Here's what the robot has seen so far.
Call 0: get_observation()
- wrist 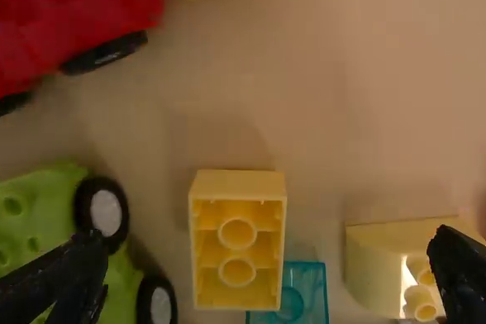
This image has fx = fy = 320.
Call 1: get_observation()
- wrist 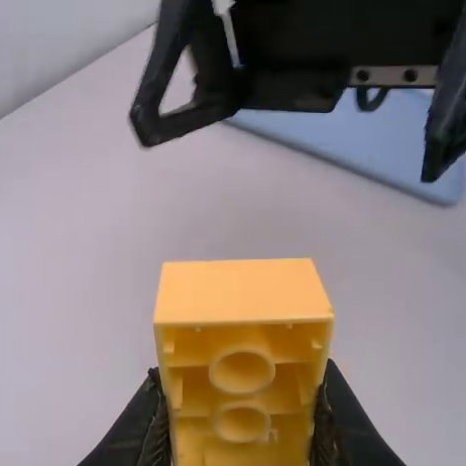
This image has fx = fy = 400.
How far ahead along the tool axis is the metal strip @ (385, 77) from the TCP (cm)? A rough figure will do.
12
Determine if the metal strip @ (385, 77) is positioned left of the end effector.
no
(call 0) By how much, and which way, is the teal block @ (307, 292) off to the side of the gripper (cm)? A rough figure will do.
2 to the right
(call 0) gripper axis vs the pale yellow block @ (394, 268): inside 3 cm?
no
